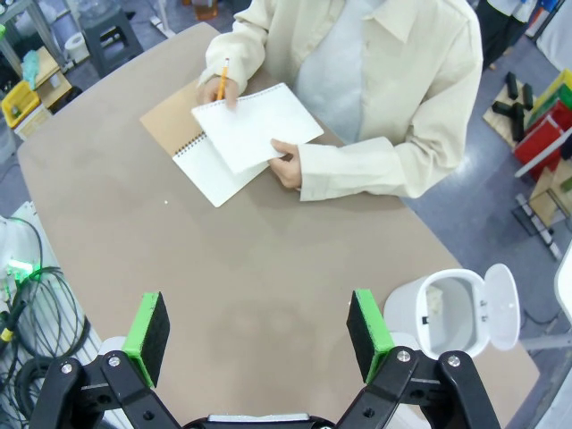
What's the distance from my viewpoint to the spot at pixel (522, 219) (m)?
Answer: Depth: 1.590 m.
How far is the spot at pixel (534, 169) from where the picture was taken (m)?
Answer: I'd estimate 1.619 m.
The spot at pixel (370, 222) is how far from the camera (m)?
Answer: Roughly 0.580 m from the viewpoint.
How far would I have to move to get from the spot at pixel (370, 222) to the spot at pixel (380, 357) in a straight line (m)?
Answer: Somewhere around 0.498 m.
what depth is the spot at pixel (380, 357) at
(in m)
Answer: I'd say 0.099 m.
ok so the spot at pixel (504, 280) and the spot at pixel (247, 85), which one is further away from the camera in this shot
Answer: The more distant is the spot at pixel (247, 85).
